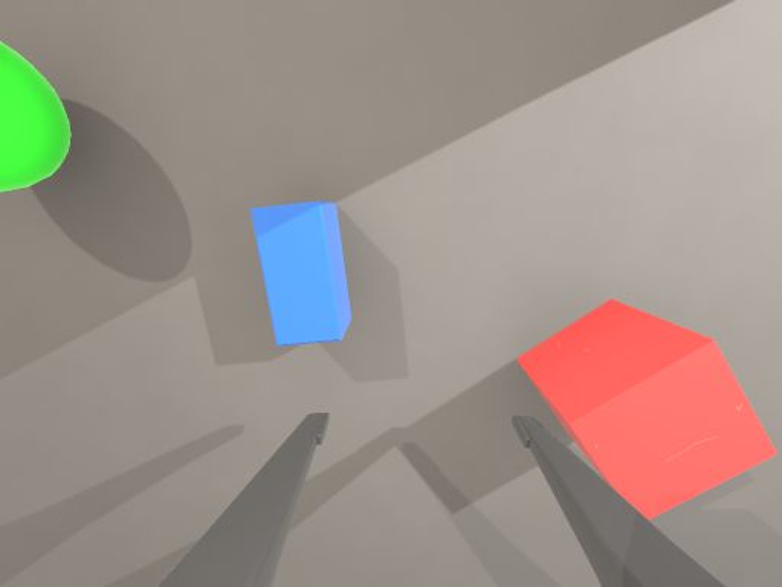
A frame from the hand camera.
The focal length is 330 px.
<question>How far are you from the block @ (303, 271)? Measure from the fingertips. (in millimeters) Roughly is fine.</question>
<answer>around 74 mm</answer>
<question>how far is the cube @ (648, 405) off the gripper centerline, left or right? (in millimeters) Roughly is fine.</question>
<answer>77 mm right</answer>
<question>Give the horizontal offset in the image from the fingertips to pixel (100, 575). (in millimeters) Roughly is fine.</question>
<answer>194 mm left</answer>
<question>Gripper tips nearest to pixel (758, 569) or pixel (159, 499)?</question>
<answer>pixel (159, 499)</answer>
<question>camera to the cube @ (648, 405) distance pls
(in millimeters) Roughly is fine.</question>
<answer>around 114 mm</answer>
